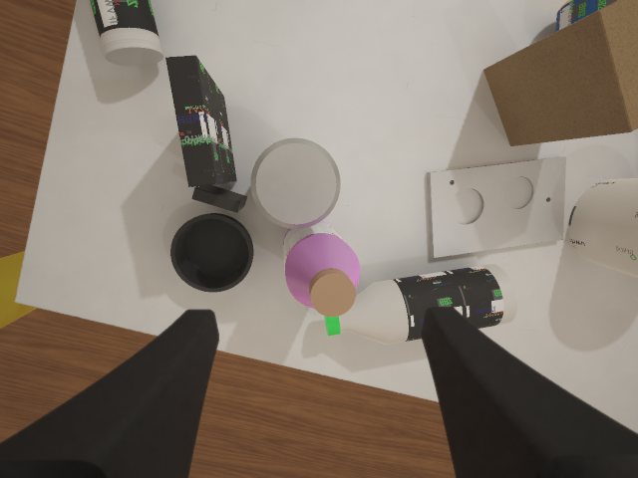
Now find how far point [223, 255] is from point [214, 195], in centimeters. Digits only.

9.7

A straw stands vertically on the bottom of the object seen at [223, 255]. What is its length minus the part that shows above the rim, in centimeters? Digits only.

3.0

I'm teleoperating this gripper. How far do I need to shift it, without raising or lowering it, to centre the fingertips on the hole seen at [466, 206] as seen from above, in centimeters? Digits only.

20.2

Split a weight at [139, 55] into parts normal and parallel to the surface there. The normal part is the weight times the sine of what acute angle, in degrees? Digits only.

0

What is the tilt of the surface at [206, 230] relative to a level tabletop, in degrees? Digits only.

0

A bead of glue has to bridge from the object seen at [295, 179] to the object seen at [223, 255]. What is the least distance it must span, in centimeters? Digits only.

3.4

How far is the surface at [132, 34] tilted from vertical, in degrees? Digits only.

68

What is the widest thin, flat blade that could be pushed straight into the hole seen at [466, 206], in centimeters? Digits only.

4.1

